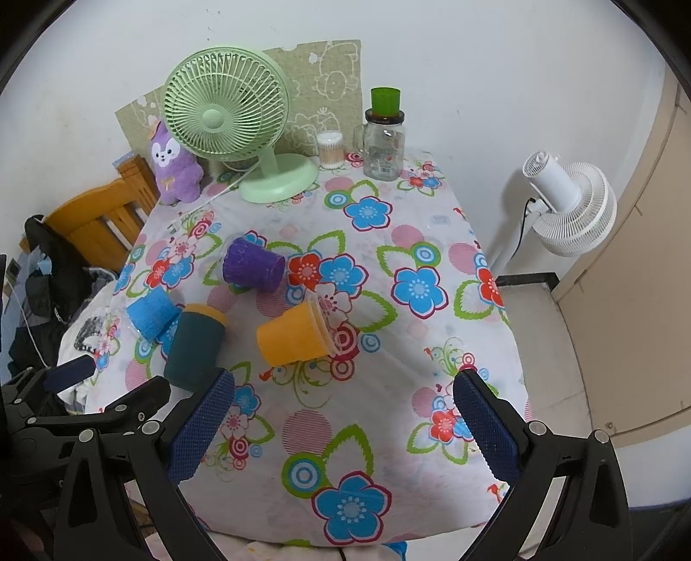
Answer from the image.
<question>Determine whether the spot at pixel 498,423 or the spot at pixel 307,514 is closer to the camera. Use a full sentence.</question>
<answer>Of the spot at pixel 498,423 and the spot at pixel 307,514, the camera is closer to the spot at pixel 498,423.</answer>
<question>Can you tell how far the spot at pixel 210,169 is from the camera in mm? Use a full sentence.</question>
<answer>The photo places the spot at pixel 210,169 at a depth of 575 mm.</answer>
<question>Kindly provide the distance between the spot at pixel 224,157 and the spot at pixel 343,276. (in mm) Use a full sentence.</question>
<answer>The spot at pixel 343,276 lies at a distance from the spot at pixel 224,157 of about 298 mm.</answer>
<question>In this picture, how far from the camera is the spot at pixel 224,157 in mm? Use a full sentence.</question>
<answer>The distance from the camera to the spot at pixel 224,157 is 385 mm.</answer>
